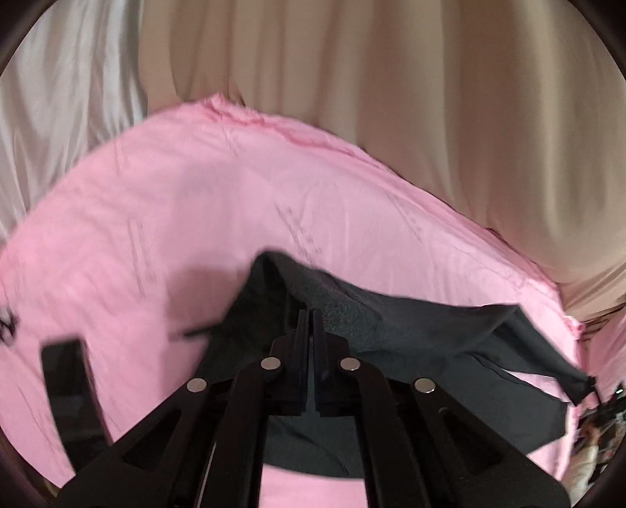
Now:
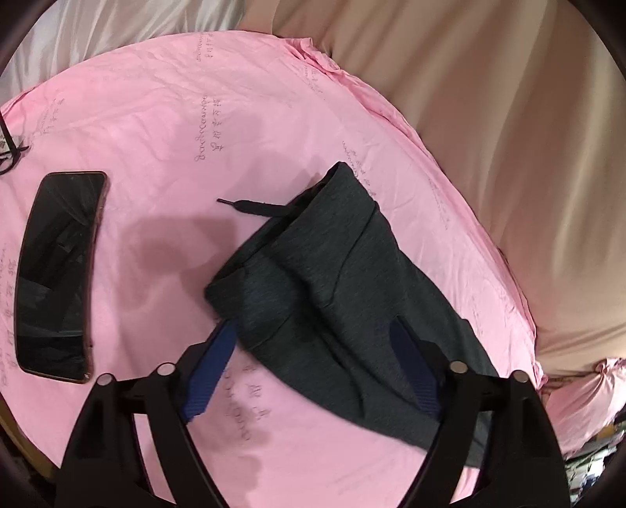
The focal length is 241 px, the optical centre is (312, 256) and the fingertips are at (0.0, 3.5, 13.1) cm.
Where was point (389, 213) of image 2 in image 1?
[342, 264]
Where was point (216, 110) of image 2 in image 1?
[142, 235]
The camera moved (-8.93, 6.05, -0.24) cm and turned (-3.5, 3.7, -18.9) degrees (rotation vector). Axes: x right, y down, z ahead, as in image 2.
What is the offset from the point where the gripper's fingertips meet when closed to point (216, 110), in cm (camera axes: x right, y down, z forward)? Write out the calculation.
Match in image 1: (142, 235)
Lens distortion: too large to triangulate
Estimated depth ≈ 22.2 cm
Right of the camera ≈ -10.9 cm
Down from the camera ≈ -16.7 cm
Offset = (right, down, depth) - fingertips = (-10.9, -16.7, 22.2) - (0.0, 3.5, 13.1) = (-10.9, -20.2, 9.1) cm
Between the fingers? no
